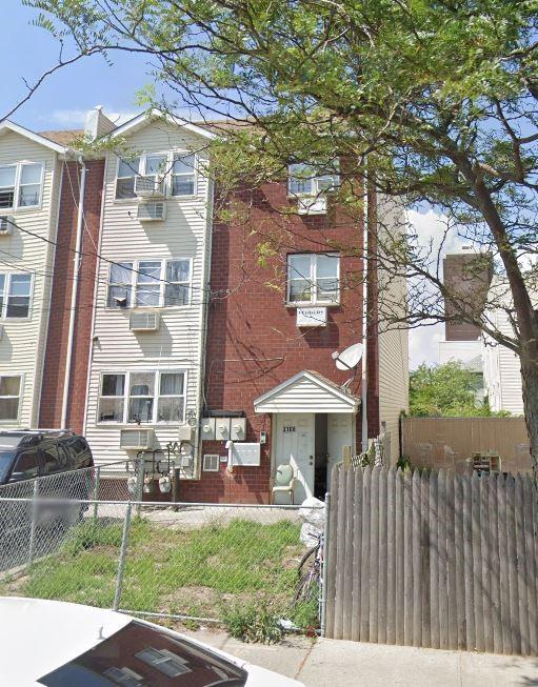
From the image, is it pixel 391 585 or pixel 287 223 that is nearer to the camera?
pixel 391 585

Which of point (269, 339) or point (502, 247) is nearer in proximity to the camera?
point (502, 247)

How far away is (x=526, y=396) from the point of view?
20.0 ft

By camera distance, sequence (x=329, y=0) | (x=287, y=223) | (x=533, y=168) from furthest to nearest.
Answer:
(x=287, y=223), (x=533, y=168), (x=329, y=0)

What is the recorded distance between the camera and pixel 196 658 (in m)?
2.86

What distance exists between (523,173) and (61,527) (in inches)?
296

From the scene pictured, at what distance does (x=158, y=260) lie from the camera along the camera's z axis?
55.9 ft

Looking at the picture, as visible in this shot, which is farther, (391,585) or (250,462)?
(250,462)

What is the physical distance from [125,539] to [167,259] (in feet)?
37.0

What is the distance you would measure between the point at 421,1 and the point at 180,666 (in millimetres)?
5326

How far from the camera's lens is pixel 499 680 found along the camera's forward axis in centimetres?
510

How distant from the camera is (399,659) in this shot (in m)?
5.54

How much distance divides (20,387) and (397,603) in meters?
13.9

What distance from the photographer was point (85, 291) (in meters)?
17.4

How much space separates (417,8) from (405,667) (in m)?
5.77

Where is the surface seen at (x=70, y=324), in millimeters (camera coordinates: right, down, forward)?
(-5673, -540, 17281)

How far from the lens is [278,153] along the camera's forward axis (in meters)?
7.09

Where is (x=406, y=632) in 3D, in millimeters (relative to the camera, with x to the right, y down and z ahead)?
(1339, 2812, 5887)

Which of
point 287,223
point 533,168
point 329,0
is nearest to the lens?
point 329,0

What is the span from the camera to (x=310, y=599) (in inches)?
256

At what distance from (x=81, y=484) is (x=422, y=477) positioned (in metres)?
6.49

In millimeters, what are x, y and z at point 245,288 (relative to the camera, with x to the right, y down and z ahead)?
(-618, -1461, 16172)

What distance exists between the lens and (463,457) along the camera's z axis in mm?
20078
